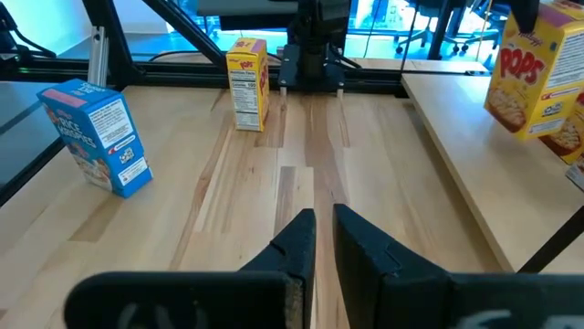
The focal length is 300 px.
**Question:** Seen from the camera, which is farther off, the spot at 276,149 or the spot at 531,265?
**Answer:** the spot at 276,149

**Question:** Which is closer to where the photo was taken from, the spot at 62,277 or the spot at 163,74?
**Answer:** the spot at 62,277

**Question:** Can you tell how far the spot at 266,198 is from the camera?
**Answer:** 0.361 m

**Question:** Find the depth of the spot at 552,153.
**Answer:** 0.366 m

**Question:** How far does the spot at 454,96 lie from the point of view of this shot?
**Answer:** 0.478 m

